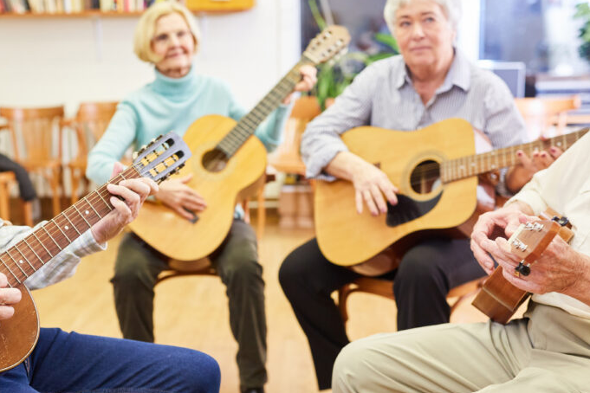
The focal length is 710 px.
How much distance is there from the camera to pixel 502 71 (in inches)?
190

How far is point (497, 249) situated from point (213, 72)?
470 cm

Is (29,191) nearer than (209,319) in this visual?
No

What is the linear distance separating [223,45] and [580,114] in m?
2.79

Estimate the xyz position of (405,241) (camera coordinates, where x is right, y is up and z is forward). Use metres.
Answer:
(0.32, -0.13, 2.11)

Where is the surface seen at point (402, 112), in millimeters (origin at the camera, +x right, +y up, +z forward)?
(345, 272, 2335)

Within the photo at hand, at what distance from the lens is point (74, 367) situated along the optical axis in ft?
4.71

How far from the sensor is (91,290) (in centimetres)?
374

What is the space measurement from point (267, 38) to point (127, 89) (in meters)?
1.21

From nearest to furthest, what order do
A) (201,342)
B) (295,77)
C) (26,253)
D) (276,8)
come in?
1. (26,253)
2. (295,77)
3. (201,342)
4. (276,8)

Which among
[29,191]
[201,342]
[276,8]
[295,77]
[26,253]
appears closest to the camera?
[26,253]

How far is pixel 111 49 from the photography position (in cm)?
573

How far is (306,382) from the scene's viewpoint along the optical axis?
2.61 m

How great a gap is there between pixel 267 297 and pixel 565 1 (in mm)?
3693

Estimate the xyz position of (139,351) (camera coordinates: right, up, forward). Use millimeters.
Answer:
(-332, -331, 1477)

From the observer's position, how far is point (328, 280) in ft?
7.31

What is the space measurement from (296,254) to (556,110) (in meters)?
2.60

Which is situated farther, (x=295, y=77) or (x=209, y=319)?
(x=209, y=319)

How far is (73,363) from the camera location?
144 centimetres

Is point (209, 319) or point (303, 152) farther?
point (209, 319)

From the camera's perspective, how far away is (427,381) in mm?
1449

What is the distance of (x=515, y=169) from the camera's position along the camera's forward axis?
2.13 metres

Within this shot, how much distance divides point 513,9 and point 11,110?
3970mm
